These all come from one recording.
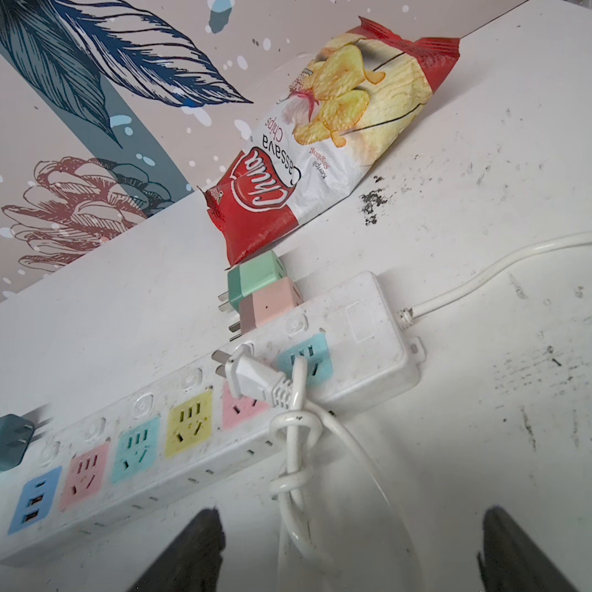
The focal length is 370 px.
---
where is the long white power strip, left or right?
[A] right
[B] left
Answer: [B]
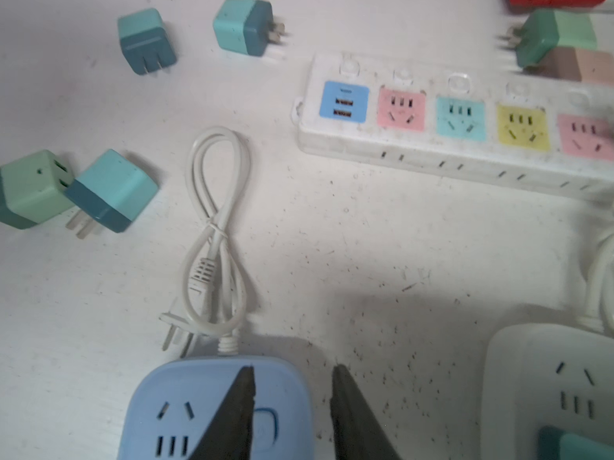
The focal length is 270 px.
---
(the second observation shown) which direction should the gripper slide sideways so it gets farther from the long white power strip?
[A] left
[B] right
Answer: [A]
